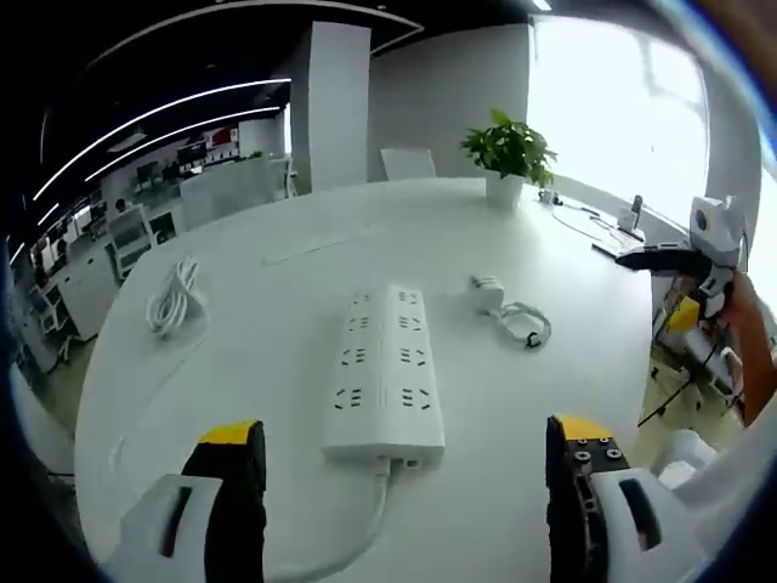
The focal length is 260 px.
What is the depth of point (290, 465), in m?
0.16
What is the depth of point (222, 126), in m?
3.28
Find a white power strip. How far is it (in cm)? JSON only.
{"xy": [384, 413], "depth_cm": 17.3}
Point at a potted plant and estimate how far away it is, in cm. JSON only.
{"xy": [511, 151], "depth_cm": 68.0}
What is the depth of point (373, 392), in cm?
18.8
